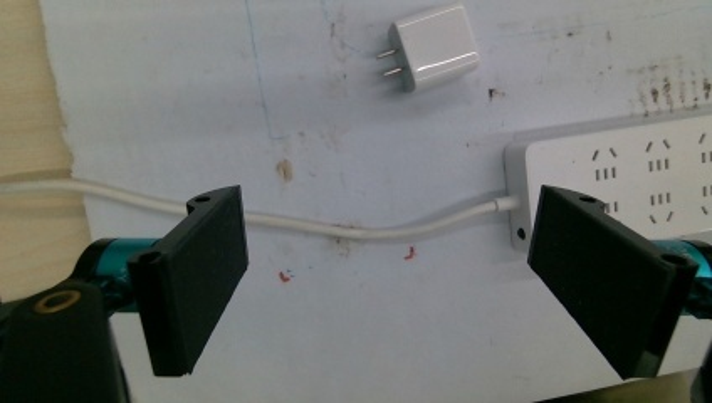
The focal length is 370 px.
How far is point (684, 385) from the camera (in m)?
0.317
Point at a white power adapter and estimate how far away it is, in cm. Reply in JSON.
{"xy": [434, 51], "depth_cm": 23.9}
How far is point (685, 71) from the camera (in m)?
0.288
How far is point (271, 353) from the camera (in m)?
0.276
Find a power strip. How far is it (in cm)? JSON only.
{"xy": [642, 165], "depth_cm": 26.1}
